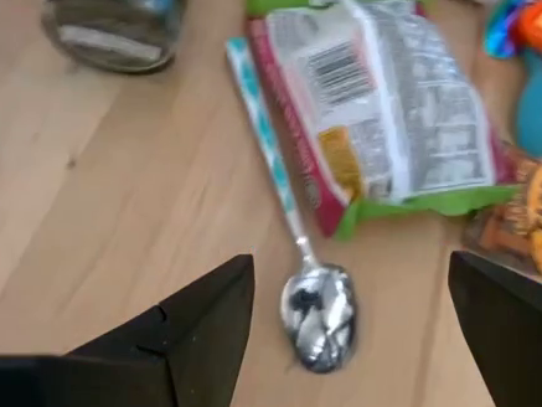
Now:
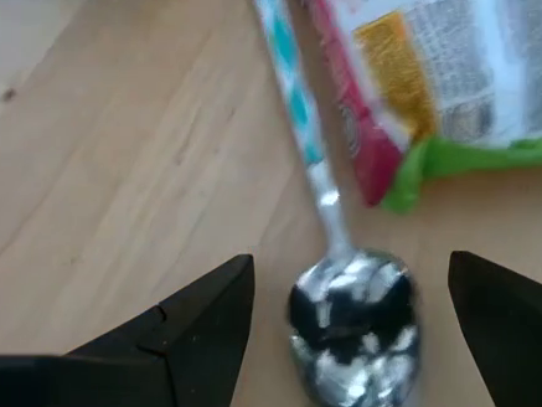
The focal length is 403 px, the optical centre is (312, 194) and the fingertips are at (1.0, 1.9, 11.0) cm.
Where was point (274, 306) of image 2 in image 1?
[268, 300]
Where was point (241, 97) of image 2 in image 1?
[236, 164]
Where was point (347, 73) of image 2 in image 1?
[312, 159]
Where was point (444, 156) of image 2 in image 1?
[368, 209]
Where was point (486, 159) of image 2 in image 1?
[391, 209]
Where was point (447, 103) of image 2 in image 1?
[369, 179]
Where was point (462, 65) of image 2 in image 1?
[377, 157]
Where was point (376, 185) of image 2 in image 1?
[330, 226]
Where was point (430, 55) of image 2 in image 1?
[360, 152]
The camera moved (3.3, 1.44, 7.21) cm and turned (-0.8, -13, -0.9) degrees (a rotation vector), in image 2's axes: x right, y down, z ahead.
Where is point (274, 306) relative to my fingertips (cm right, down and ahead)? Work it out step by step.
Same point in image 1: (268, 300)
Lens distortion: small
Corrected for the turn = (268, 300) rotated by (0.8, 13, 0.9) degrees = (358, 294)
Parallax in x = 358 - 274 = 84 px
Pixels from centre = 358 - 312 = 46 px
Depth = (focal length · move right - pixels from centre · move ahead) / parallax = (403 · 3.3 - 46 · 7.21) / 84 = (1329.9 - 331.66) / 84 = 998.24 / 84 = 11.9 cm
Right of the camera = (x - centre x) · depth / focal length = (274 - 312) · 11.9 / 403 = -1.1 cm
Down from the camera = (y - centre y) · depth / focal length = (306 - 194) · 11.9 / 403 = 3.3 cm
From the fingertips = (right, down, depth) - fingertips = (-1.1, 3.3, 11.9) - (1.0, 1.9, 11.0) = (-2.1, 1.4, 0.9) cm
If I closed now, would that point be between the fingertips? maybe
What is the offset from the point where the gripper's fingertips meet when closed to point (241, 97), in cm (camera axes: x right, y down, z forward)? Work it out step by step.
Same point in image 1: (236, 164)
Lens distortion: small
Corrected for the turn = (236, 164) rotated by (0.8, 13, 0.9) degrees = (329, 158)
Parallax in x = 329 - 241 = 88 px
Pixels from centre = 329 - 312 = 17 px
Depth = (focal length · move right - pixels from centre · move ahead) / parallax = (403 · 3.3 - 17 · 7.21) / 88 = (1329.9 - 122.57) / 88 = 1207.33 / 88 = 13.7 cm
Right of the camera = (x - centre x) · depth / focal length = (241 - 312) · 13.7 / 403 = -2.4 cm
Down from the camera = (y - centre y) · depth / focal length = (97 - 194) · 13.7 / 403 = -3.3 cm
From the fingertips = (right, down, depth) - fingertips = (-2.4, -3.3, 13.7) - (1.0, 1.9, 11.0) = (-3.4, -5.2, 2.7) cm
If I closed now, would that point be between the fingertips? no
